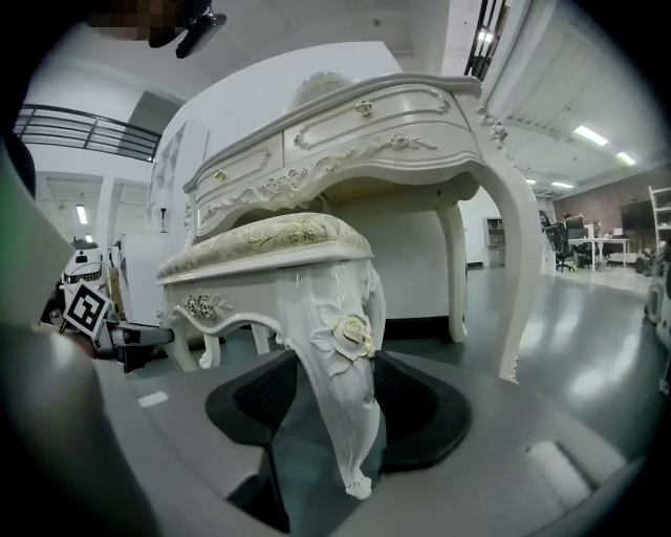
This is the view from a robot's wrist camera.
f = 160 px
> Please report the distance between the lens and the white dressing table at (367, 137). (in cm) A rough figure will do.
23 cm
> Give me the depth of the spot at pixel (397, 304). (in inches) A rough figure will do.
26 in
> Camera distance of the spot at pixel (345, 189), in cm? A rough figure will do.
51 cm
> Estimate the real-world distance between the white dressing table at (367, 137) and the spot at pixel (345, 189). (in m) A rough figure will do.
0.28 m
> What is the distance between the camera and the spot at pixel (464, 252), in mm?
476 mm
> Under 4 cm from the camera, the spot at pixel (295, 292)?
No
